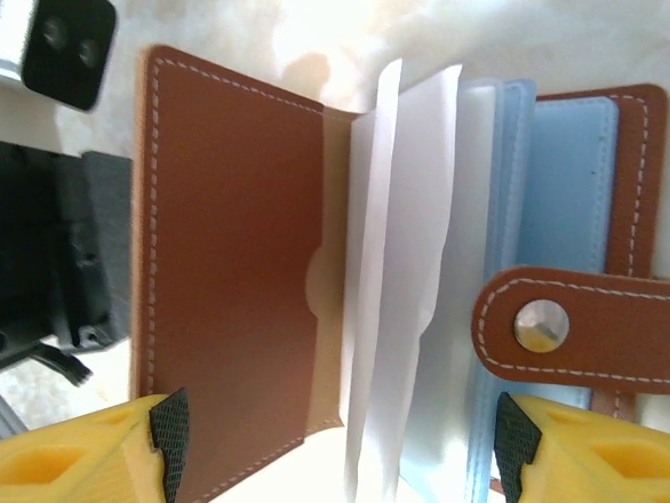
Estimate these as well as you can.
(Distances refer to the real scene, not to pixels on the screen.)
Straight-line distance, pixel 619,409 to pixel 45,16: 199 millimetres.
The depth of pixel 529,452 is 78 millimetres.
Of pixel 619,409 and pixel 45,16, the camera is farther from pixel 45,16.
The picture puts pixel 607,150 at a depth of 98 millimetres.
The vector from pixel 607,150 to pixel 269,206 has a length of 78 millimetres.
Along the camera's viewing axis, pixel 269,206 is 109 millimetres out.
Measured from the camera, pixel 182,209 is 91 millimetres away.
